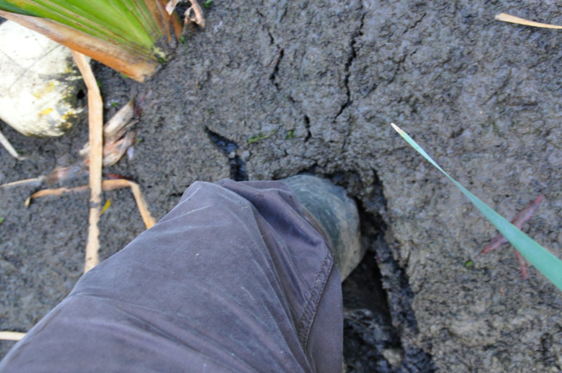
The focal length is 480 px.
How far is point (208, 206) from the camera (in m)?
0.419
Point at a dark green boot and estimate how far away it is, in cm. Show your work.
Pixel: (331, 218)
Endpoints: (305, 174), (358, 263)
Apparent size = √((358 - 305)² + (263 - 174)²) = 104 px
Actual size ≈ 12.5 cm
Distance = focal length · actual size / apparent size = 480 · 12.5 / 104 = 57.7 cm
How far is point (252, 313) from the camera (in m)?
0.366
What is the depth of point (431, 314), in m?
0.559
